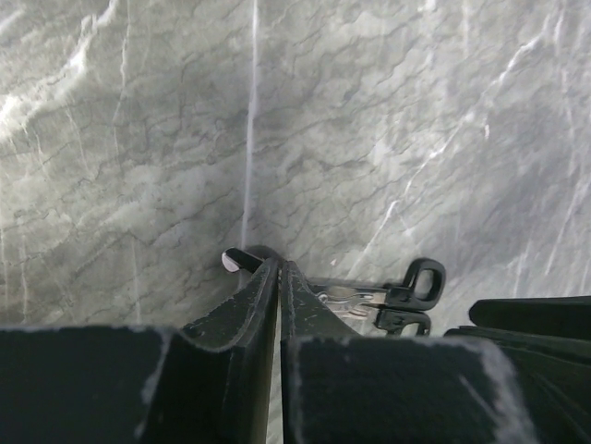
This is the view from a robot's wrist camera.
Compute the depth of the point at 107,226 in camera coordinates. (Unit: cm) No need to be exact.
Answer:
~12 centimetres
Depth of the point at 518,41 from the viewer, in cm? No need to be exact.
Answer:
~22 centimetres
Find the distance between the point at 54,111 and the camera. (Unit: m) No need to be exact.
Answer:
~0.11 metres
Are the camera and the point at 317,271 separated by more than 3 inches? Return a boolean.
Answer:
true
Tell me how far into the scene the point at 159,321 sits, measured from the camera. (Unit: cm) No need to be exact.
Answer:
~14 centimetres
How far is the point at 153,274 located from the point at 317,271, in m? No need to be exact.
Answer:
~0.07 metres
